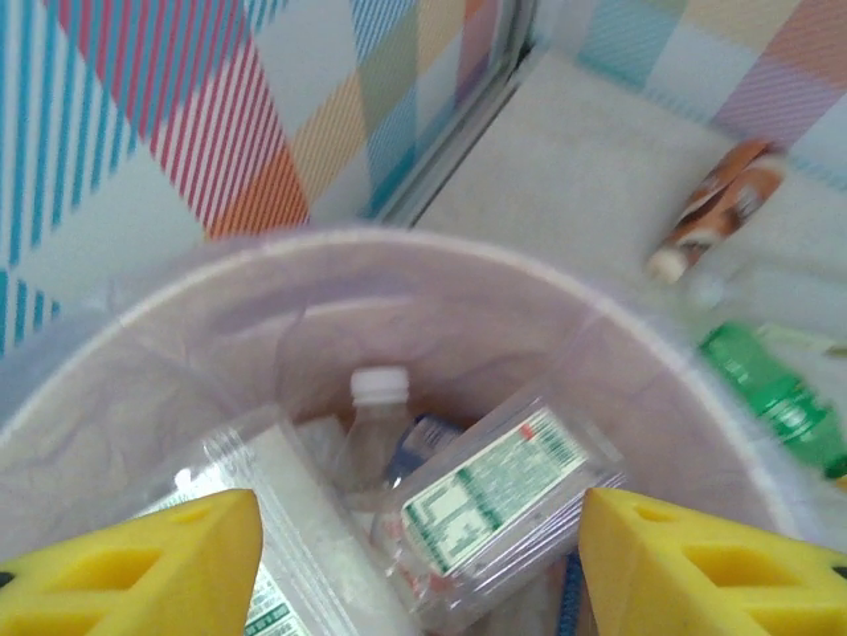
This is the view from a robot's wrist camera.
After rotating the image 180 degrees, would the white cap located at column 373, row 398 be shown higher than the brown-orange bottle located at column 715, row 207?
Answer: Yes
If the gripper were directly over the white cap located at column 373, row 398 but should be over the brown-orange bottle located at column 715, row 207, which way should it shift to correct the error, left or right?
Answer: Right
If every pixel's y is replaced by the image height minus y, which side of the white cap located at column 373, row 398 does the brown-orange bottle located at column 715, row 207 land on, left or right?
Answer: Right
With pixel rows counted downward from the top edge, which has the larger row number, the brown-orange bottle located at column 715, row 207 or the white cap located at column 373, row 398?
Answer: The white cap
